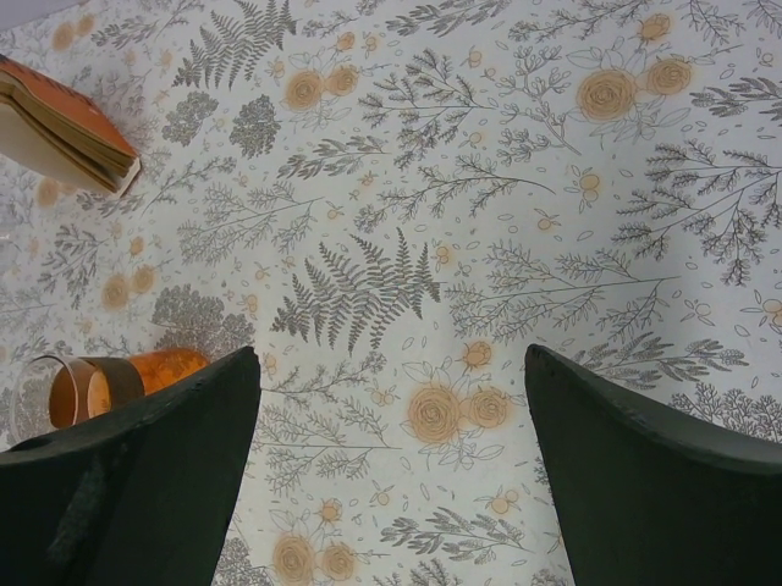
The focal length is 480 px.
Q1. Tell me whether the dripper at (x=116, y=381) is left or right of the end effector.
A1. left

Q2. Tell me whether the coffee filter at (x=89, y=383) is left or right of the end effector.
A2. left

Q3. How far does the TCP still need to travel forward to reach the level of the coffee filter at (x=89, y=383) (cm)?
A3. 9.0 cm

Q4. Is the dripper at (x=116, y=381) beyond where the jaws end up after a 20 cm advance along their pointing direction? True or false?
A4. false

